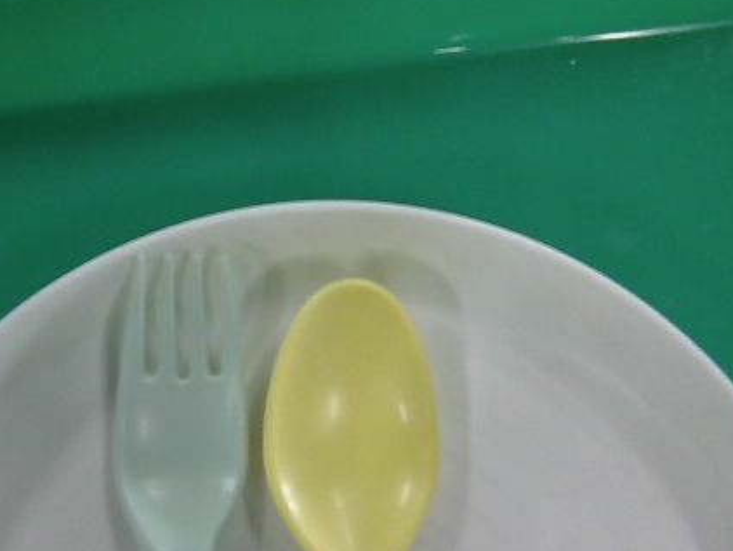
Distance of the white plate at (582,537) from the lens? About 15.7 cm
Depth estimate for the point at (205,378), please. About 15.0 cm
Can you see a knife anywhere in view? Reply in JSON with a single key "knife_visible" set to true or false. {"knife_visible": false}
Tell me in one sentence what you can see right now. I can see a pale green fork and a yellow spoon lying side by side on a white plate, with a shiny green surface behind it.
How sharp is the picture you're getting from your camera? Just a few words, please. Slightly soft and grainy.
